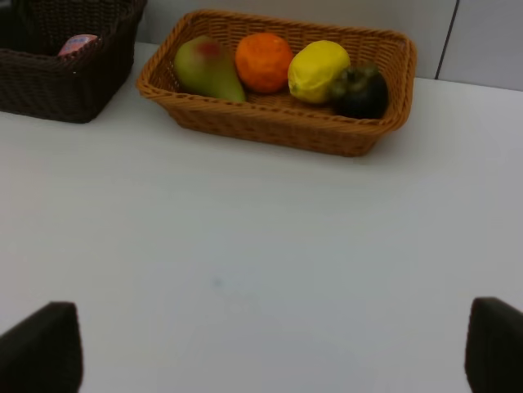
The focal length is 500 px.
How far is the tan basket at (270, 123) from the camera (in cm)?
54.8
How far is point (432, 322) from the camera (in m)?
0.420
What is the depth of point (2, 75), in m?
0.541
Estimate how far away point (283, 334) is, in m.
0.410
